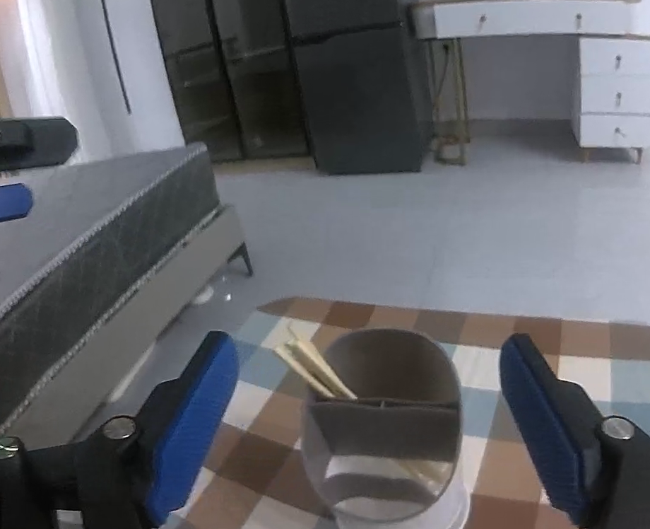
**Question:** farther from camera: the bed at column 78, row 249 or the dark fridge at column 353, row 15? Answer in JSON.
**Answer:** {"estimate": "dark fridge"}

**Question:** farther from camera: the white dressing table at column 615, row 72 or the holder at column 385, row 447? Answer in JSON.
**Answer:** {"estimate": "white dressing table"}

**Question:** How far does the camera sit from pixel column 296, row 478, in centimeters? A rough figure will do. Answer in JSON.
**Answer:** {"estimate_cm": 39}

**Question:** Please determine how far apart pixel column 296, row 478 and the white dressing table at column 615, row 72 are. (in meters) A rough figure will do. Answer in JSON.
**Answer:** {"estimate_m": 1.72}

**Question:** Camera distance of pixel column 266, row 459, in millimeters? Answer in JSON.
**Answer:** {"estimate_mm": 419}

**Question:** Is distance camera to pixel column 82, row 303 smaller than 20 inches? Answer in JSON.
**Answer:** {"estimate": false}

